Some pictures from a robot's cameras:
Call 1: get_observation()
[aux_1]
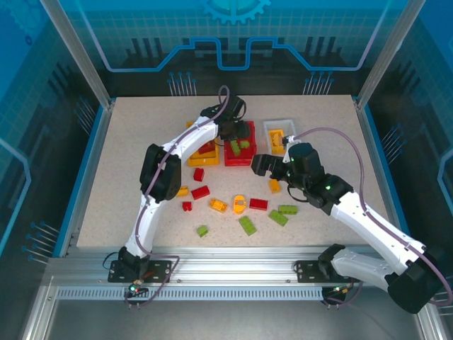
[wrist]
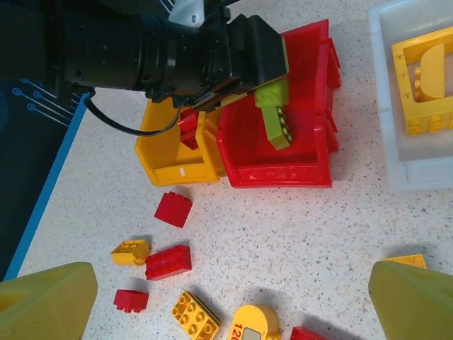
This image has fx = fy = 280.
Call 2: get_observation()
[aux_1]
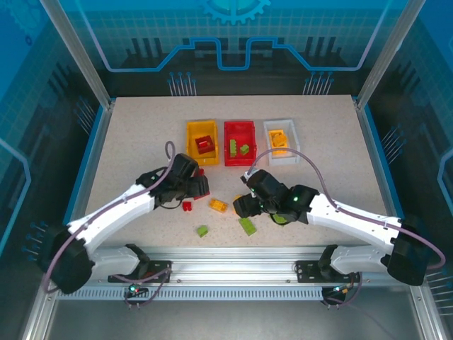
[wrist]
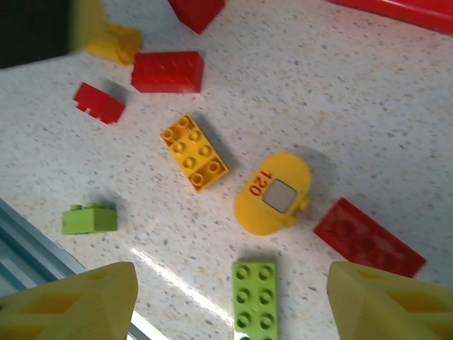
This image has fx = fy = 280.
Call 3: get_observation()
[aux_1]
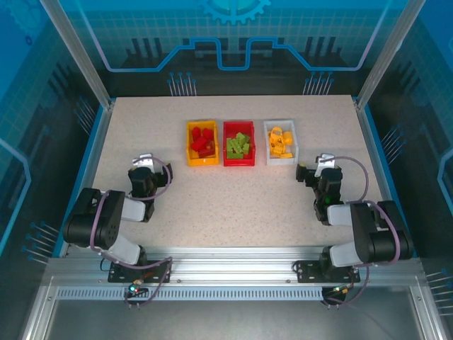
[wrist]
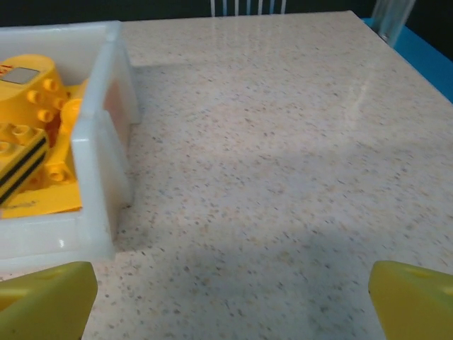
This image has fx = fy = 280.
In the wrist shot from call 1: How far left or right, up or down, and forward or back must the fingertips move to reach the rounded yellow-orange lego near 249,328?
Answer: right: 0.019 m, down: 0.181 m, forward: 0.104 m
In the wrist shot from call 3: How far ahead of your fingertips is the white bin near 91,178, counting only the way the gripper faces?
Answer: 0.053 m
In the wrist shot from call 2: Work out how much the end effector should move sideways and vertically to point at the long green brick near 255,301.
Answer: right: 0.018 m, down: 0.095 m
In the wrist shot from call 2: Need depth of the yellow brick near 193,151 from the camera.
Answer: 0.227 m
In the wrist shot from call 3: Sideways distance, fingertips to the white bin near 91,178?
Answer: left: 0.069 m
